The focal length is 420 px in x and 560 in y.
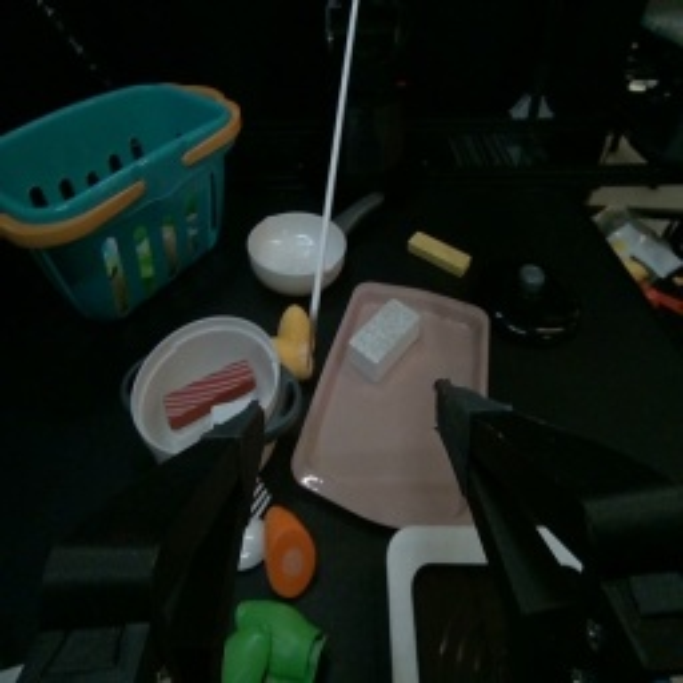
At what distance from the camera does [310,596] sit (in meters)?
0.267

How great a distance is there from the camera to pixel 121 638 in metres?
0.068

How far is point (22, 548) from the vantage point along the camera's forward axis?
0.294 m

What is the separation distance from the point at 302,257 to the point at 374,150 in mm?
147

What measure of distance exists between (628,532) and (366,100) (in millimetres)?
523

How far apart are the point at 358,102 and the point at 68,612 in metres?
0.534

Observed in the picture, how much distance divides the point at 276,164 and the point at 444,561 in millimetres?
526

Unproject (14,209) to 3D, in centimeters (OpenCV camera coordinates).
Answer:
(-26.8, -8.3, 33.8)

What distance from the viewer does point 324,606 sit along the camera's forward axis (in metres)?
0.262

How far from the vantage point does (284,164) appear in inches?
25.49

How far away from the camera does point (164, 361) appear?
0.342 metres

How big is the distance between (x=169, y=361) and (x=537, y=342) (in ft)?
1.116

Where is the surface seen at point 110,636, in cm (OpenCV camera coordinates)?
(-3.8, 3.6, 6.9)

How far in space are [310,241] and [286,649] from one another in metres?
0.359

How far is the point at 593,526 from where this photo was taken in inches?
2.81

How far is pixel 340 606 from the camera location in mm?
263

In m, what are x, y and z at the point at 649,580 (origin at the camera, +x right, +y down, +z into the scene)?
(0.053, 0.030, 0.071)

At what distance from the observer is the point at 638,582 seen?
71 mm
